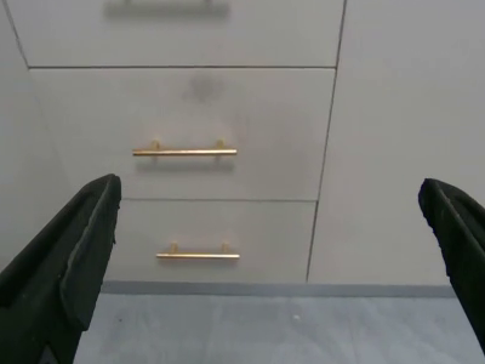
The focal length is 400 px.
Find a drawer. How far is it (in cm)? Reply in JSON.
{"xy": [115, 109], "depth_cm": 56.7}
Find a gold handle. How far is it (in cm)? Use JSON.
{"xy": [171, 254], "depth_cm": 76.9}
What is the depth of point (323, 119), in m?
0.574
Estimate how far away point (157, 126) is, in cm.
58.4
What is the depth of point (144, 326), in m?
0.790
